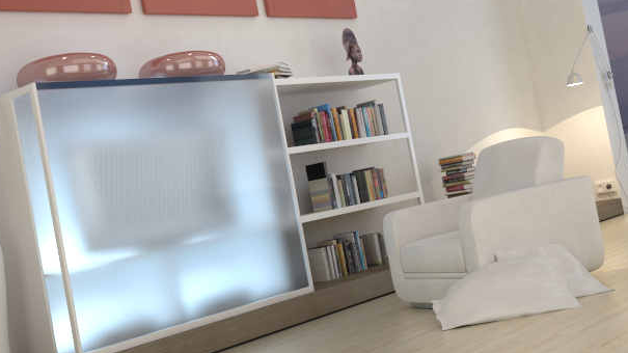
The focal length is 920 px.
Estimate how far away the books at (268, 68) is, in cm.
636.6
